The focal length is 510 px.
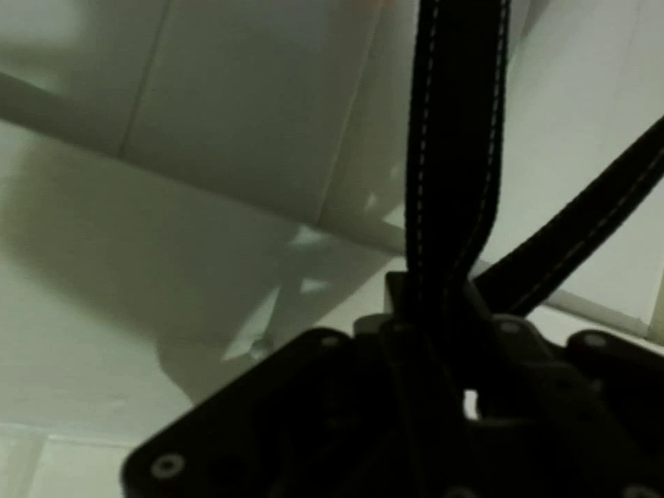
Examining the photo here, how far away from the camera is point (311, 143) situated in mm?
213

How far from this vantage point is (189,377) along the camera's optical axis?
0.590ft

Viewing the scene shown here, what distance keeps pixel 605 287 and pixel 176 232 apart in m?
0.271

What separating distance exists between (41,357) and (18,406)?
16 millimetres

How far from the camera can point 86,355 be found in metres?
0.163

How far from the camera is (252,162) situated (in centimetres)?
20.2

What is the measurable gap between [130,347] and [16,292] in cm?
3.8

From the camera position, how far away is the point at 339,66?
216mm

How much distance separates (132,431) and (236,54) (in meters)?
0.143

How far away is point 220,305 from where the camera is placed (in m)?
0.182

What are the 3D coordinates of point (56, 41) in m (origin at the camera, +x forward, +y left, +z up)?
(0.168, 0.091, 0.069)

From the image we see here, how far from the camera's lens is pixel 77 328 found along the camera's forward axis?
0.530ft

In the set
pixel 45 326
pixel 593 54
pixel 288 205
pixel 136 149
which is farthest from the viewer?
pixel 593 54

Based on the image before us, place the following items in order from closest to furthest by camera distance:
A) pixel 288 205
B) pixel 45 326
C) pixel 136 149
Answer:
pixel 45 326, pixel 136 149, pixel 288 205

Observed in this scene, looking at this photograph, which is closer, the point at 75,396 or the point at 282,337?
the point at 75,396

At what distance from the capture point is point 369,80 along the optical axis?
0.223 m

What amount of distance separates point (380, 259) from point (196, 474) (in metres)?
0.143

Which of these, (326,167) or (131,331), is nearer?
(131,331)

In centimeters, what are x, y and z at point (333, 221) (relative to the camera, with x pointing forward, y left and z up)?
(22.2, 0.0, 1.2)

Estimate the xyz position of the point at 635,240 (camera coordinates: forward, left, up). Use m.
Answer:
(0.332, -0.199, 0.006)

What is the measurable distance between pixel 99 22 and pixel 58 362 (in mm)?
114

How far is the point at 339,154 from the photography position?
0.722 ft

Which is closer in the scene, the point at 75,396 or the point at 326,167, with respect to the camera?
the point at 75,396
